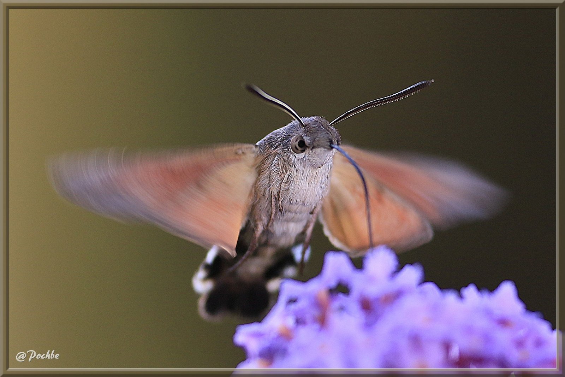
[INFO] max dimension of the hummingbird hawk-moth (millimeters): 44
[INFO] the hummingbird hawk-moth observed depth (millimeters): 76
